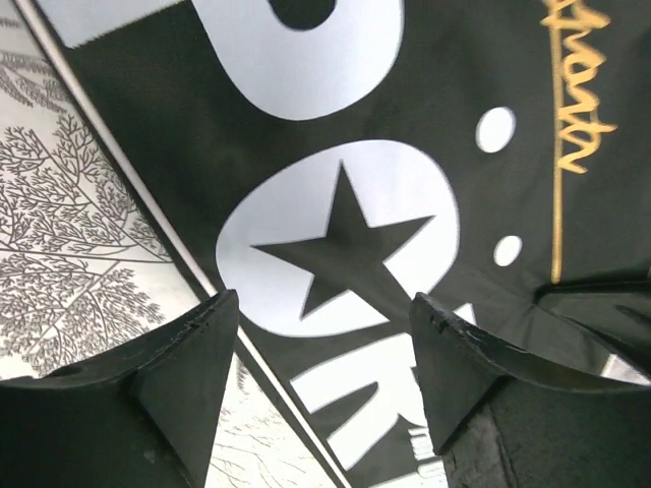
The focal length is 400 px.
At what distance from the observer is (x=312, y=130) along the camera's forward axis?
147mm

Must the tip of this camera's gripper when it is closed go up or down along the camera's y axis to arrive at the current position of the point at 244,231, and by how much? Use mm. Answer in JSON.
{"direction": "up", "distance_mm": 26}

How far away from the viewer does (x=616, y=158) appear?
163 millimetres

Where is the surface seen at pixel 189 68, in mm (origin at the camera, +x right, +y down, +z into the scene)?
(-47, -61, 134)

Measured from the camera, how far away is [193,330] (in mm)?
102

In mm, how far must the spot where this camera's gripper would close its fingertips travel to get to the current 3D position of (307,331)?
48

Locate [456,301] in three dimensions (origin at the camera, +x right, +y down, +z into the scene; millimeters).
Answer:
(63, 26, 193)

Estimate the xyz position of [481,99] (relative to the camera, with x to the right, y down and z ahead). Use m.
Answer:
(0.055, -0.053, 0.141)

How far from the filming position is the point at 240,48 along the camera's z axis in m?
0.132

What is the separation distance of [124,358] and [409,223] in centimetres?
11.3

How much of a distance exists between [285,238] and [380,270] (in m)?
0.044

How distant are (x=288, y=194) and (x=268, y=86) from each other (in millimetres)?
41

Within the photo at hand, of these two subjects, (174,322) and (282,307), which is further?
(282,307)

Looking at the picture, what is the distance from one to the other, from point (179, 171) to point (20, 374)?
10.7 centimetres

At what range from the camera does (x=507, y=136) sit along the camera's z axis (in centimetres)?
15.0

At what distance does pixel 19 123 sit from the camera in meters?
0.130

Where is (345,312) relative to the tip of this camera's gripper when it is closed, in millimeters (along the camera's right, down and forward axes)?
(11, 12, 40)

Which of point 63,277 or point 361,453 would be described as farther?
point 361,453

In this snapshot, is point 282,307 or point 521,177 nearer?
point 521,177

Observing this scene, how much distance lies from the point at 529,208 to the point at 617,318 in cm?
8.5

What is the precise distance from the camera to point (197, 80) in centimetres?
13.6

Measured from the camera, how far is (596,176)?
0.166m

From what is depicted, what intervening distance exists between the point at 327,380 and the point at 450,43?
0.164 meters

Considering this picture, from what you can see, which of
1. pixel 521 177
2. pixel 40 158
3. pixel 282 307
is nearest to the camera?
pixel 40 158

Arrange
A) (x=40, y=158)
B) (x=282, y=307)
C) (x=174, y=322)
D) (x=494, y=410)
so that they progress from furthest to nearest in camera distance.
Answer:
(x=282, y=307)
(x=40, y=158)
(x=174, y=322)
(x=494, y=410)

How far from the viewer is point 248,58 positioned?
0.439ft

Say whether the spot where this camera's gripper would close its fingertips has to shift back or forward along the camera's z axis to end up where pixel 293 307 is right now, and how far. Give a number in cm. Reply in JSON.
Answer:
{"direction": "forward", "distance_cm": 3.5}
